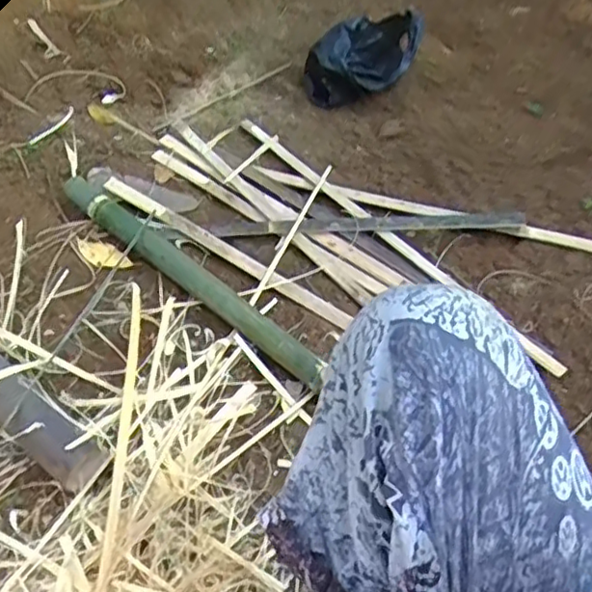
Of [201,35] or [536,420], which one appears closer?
[536,420]

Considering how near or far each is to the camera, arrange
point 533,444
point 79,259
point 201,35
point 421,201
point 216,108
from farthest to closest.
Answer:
point 201,35 > point 216,108 > point 421,201 > point 79,259 > point 533,444

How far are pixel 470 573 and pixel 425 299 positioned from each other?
0.178 meters

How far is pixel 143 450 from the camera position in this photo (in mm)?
801

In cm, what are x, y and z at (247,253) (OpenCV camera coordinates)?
(-7.6, -6.7, 102.1)

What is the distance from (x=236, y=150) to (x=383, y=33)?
17.91 inches

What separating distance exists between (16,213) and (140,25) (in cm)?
64.9

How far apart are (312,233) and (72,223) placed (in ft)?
1.249

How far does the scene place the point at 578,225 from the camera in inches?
43.33

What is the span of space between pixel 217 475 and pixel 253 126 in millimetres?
684

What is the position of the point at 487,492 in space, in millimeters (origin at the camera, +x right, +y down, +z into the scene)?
(122, 125, 417)

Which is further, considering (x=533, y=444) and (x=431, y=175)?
(x=431, y=175)

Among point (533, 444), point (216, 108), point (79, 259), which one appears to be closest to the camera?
point (533, 444)

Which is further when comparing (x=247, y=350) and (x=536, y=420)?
(x=247, y=350)

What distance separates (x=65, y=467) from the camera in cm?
74.0

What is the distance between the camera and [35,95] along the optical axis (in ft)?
4.115

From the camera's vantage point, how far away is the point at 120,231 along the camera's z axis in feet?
3.274

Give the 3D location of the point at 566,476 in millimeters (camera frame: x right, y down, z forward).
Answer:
(177, 118, 426)

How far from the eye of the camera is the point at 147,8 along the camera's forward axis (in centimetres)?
150.8

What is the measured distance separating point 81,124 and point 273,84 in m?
0.390

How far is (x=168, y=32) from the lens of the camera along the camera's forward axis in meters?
1.483

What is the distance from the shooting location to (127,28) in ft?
4.712

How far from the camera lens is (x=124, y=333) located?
0.907m
